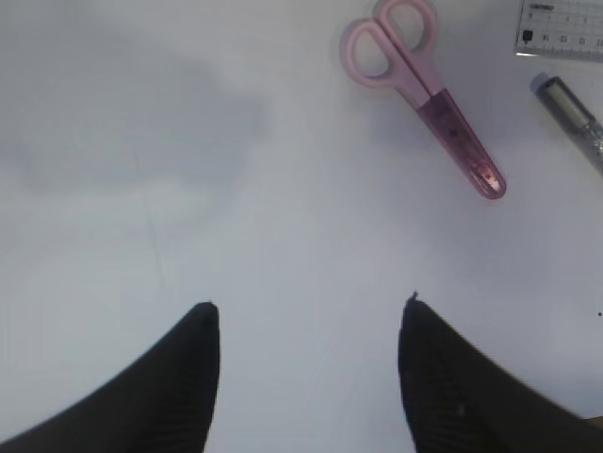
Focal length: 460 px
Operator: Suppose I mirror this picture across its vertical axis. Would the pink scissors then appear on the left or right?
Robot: left
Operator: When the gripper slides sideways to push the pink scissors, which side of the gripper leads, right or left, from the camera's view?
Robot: right
